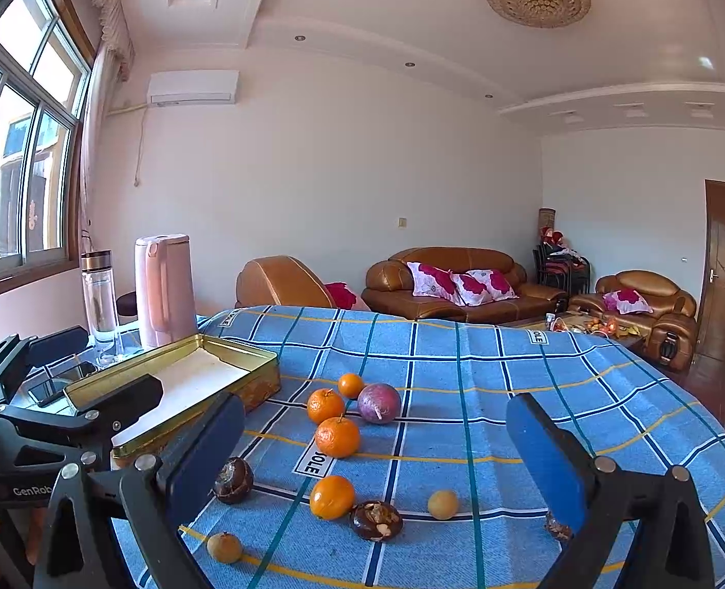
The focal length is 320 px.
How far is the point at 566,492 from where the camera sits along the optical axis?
0.058 m

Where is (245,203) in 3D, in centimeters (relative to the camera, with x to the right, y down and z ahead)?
(-99.0, -77.1, 245.2)

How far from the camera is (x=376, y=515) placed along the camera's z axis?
19.6cm

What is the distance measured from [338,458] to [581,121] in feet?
15.522

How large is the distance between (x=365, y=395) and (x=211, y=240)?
2.458 m

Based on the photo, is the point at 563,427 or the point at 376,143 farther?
the point at 376,143

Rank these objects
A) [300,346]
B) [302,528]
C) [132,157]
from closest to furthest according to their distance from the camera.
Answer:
1. [302,528]
2. [300,346]
3. [132,157]

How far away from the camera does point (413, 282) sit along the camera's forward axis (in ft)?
8.868

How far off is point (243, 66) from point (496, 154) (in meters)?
3.152

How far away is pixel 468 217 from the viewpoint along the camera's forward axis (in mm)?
3476

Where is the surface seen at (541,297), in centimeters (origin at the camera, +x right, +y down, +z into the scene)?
(193.5, 1.7, 303.0)

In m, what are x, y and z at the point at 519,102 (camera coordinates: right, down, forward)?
(1.980, -2.481, 3.125)

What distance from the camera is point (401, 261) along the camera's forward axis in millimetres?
2964

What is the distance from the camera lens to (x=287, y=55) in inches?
89.09

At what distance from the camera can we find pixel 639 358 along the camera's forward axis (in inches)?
14.33

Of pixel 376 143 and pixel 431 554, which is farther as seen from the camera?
pixel 376 143

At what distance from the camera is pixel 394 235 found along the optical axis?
10.183ft

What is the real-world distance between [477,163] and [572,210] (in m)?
1.614

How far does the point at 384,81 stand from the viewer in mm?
2740

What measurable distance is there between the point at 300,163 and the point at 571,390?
8.854 feet

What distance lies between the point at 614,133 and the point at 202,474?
4888mm

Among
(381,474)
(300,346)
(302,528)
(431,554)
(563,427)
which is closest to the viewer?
(431,554)

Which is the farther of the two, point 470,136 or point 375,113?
point 470,136
